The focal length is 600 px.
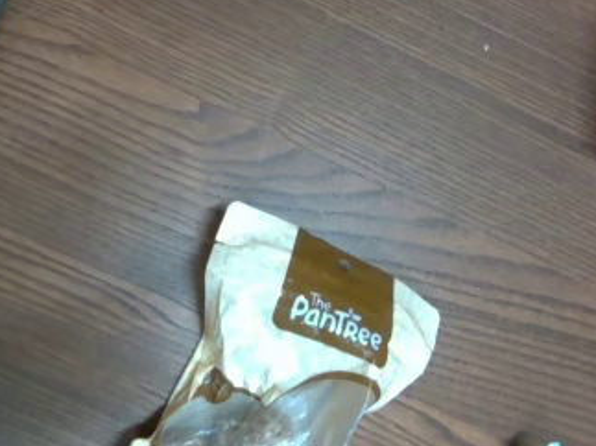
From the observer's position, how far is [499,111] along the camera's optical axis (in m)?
0.439

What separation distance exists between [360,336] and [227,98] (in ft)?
0.557

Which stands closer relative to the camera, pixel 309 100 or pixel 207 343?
pixel 207 343

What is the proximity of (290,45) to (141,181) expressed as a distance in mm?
133

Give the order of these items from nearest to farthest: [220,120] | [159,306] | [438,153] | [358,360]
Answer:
[358,360] < [159,306] < [220,120] < [438,153]

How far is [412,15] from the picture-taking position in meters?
0.429

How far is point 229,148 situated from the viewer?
383mm

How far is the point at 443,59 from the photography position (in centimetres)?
43.2

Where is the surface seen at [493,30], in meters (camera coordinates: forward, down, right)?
(0.445, -0.131, 0.131)

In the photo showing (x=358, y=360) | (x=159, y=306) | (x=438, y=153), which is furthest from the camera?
(x=438, y=153)

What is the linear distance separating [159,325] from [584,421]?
0.296 meters

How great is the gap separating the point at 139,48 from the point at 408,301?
22.9cm

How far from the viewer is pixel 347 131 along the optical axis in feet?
1.334

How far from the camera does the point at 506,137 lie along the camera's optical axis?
438mm

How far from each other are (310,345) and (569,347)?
7.98 inches

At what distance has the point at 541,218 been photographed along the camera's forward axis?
1.442 ft

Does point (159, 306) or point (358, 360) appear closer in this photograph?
point (358, 360)

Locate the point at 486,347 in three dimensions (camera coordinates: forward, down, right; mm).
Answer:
(418, 84, 123)

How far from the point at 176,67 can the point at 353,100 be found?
11.8 cm

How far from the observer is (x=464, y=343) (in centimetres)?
41.4

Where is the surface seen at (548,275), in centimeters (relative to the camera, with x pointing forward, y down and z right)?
(43.6, 3.7, 16.8)

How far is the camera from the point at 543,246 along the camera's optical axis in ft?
1.435

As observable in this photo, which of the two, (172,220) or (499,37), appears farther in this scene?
(499,37)
